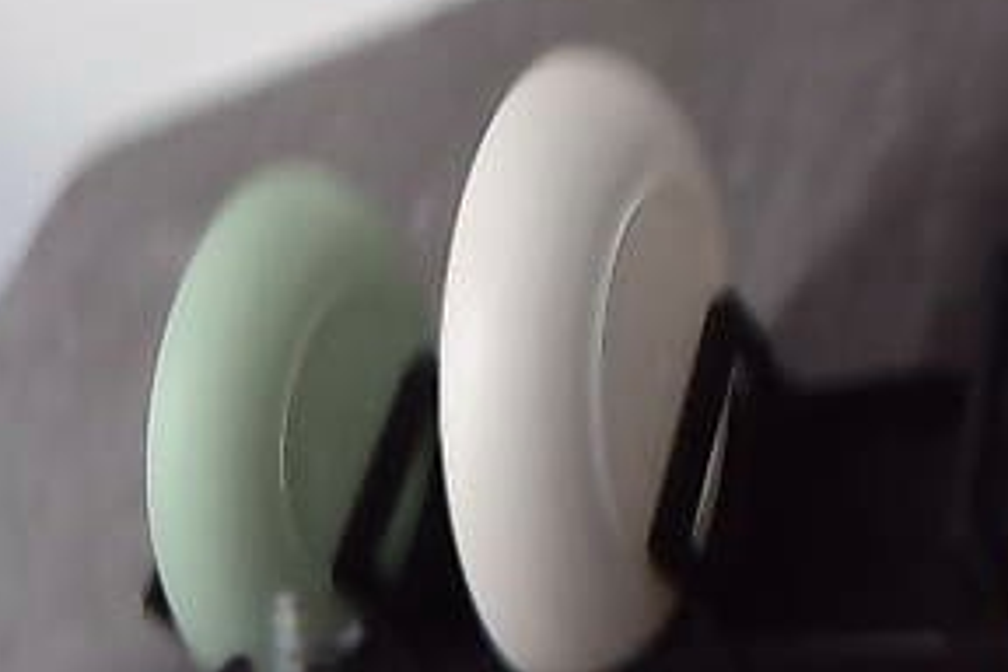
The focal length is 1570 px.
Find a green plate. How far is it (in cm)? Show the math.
Position in the image: (295, 327)
Endpoints: (207, 667), (339, 181)
Span in the image = sqrt((339 - 207)**2 + (667 - 181)**2) = 504 px
Physical span ~ 18.1 cm
Depth = focal length * physical span / span in the image = 1570 * 18.1 / 504 = 56.4 cm
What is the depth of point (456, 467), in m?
0.419
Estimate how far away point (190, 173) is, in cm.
106.5
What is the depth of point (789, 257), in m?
0.629
